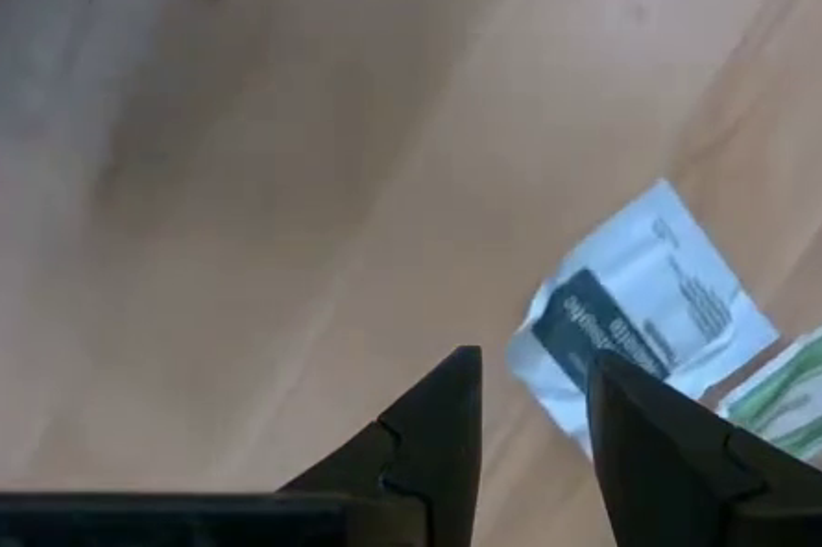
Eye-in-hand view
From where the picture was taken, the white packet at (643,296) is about 15 cm away.
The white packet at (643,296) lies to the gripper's right.
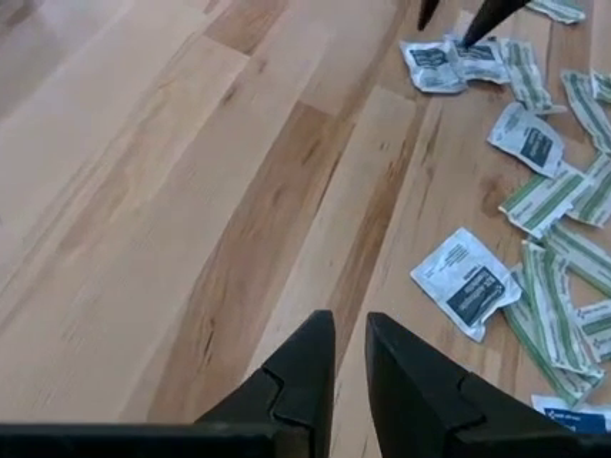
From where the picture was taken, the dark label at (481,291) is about 28 cm away.
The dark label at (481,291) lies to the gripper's right.
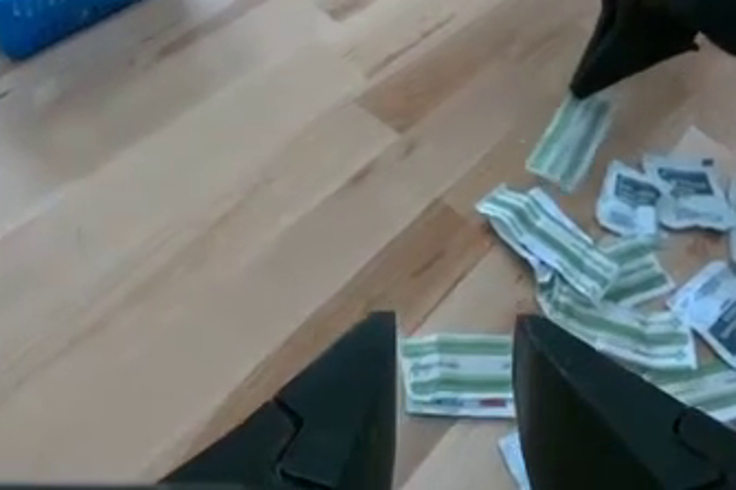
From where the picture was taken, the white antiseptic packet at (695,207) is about 46 cm away.
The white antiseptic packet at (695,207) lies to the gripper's right.
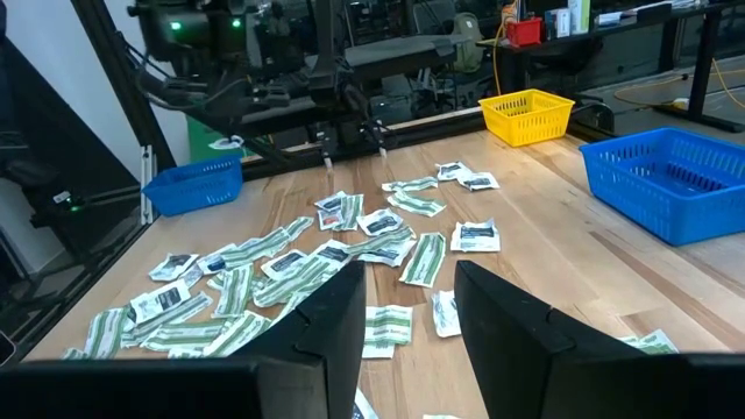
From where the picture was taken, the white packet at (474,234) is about 41 cm away.
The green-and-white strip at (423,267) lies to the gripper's right.
